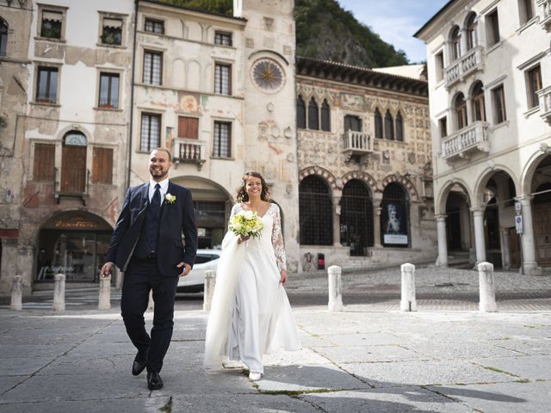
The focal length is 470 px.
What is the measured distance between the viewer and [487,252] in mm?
25625

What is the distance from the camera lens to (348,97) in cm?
2822

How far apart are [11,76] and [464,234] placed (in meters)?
26.1

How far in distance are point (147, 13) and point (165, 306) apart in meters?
23.1

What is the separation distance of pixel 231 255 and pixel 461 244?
27617mm

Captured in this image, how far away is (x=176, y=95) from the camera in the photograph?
23781mm

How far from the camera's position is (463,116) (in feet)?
76.2

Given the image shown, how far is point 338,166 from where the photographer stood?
27516 millimetres

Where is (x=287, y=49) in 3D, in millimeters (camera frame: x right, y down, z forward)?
(653, -8831, 26578)

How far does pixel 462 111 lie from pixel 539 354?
66.6 feet

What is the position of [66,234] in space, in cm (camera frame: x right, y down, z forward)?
(-1029, 138, 2331)

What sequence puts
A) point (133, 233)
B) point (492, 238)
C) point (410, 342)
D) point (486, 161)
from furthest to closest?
1. point (492, 238)
2. point (486, 161)
3. point (410, 342)
4. point (133, 233)

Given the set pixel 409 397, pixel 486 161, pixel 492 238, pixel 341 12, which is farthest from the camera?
pixel 341 12

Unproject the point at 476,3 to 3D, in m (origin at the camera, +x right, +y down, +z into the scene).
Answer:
(9.22, -9.34, 21.69)

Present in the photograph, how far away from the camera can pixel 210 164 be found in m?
23.9

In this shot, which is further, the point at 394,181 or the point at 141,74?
the point at 394,181

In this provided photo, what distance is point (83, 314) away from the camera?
10.8 meters

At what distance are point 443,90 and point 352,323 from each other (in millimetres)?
19726

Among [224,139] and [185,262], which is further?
[224,139]

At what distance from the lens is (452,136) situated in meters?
22.8

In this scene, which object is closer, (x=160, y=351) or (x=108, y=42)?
(x=160, y=351)

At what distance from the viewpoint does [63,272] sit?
23.1 m

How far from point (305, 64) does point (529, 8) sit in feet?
37.7
